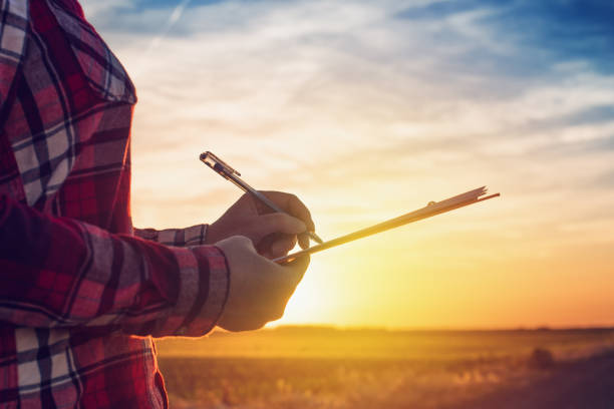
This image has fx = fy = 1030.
Operator: How much length does the clipboard have?
A: 0.20 m
B: 0.29 m
Robot: B
